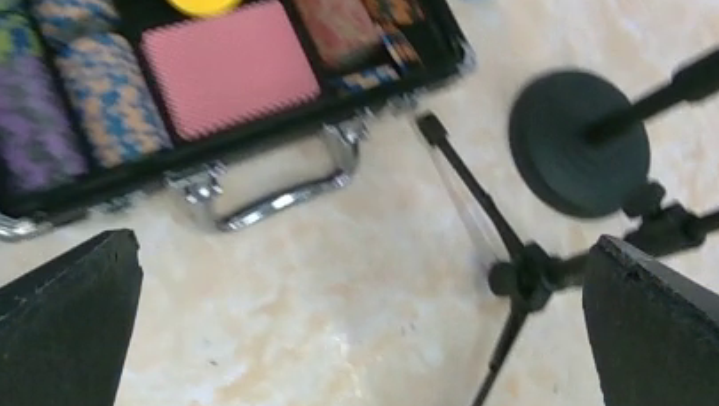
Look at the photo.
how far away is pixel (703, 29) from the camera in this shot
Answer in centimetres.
62.4cm.
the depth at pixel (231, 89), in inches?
17.2in.
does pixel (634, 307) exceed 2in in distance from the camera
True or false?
True.
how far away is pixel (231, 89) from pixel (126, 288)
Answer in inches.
12.1in.
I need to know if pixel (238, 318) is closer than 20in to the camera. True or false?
True.
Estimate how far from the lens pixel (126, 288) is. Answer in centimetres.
14.4cm.
